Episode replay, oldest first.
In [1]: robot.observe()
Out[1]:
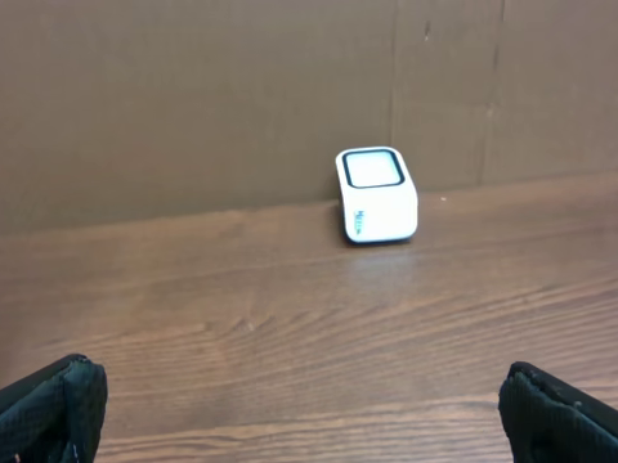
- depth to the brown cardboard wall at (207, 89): 58.1 centimeters.
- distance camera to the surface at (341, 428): 31.6 centimeters.
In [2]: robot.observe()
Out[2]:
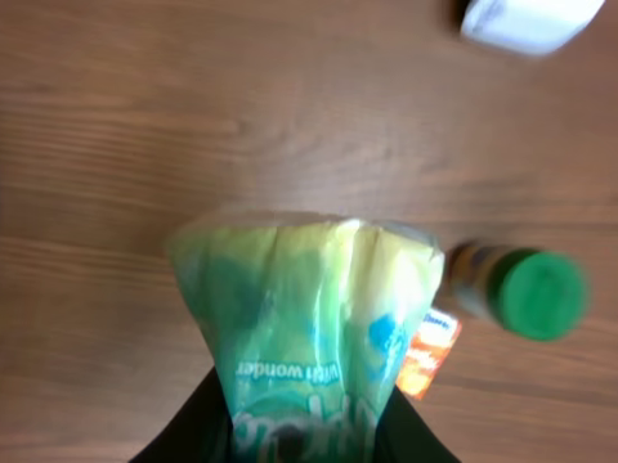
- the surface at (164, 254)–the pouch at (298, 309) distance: 30.2 centimeters.
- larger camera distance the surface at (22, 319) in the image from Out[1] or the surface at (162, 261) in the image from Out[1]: The surface at (162, 261) in the image from Out[1].
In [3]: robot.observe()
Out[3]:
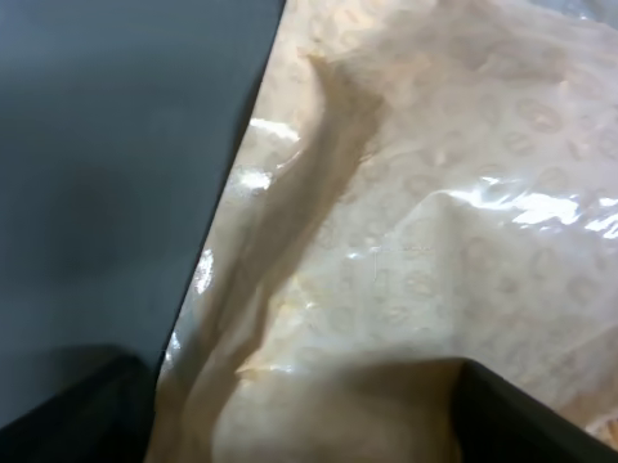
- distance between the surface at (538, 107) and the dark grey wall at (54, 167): 11.1 centimeters.
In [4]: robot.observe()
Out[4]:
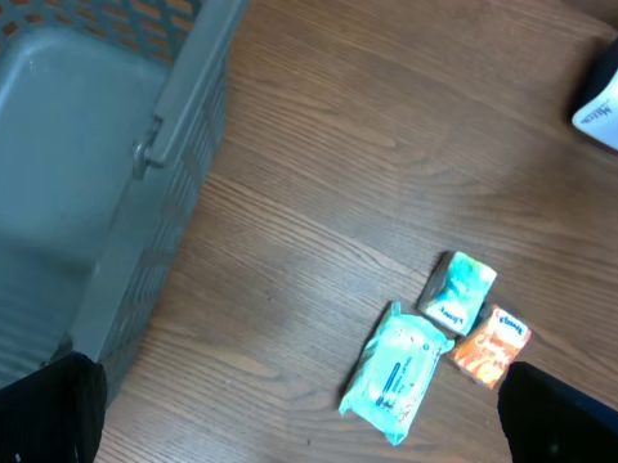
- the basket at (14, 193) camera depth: 40.6 centimeters.
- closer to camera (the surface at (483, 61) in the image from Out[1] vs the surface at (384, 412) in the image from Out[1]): The surface at (384, 412) in the image from Out[1].
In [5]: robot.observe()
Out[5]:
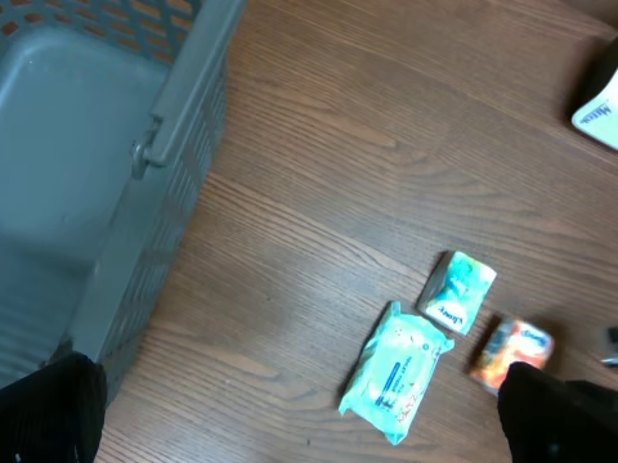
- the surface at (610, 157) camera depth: 49.5 centimeters.
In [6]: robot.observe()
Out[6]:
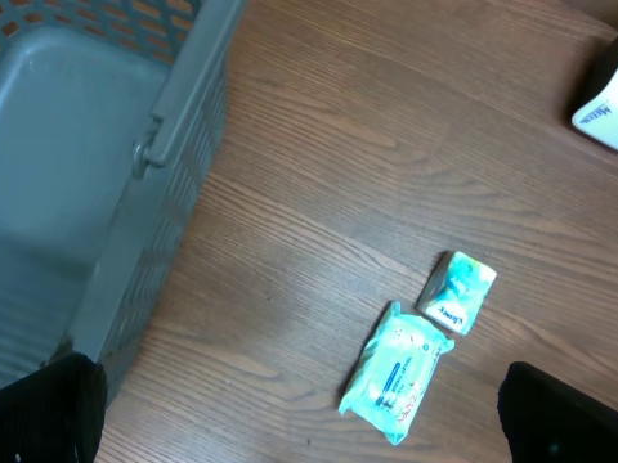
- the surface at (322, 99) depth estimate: 46.8 centimeters.
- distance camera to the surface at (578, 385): 46.5 centimeters.
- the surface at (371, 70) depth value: 47.7 centimeters.
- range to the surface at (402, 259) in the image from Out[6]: 45.9 centimeters.
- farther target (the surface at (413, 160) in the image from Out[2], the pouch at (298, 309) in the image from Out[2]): The surface at (413, 160) in the image from Out[2].
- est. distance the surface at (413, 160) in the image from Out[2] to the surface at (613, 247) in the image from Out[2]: 21.7 centimeters.
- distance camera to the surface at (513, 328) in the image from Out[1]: 39.4 centimeters.
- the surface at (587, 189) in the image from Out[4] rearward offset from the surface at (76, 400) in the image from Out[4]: 40.2 centimeters.
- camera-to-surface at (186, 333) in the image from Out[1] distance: 41.6 centimeters.
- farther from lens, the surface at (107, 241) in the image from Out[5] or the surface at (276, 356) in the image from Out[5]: The surface at (276, 356) in the image from Out[5].
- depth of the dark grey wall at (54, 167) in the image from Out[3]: 9.5 centimeters.
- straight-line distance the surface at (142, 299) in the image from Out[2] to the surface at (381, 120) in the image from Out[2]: 25.5 centimeters.
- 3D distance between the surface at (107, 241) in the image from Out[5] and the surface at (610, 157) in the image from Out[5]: 55.1 centimeters.
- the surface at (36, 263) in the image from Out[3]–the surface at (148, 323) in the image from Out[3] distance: 2.9 centimeters.
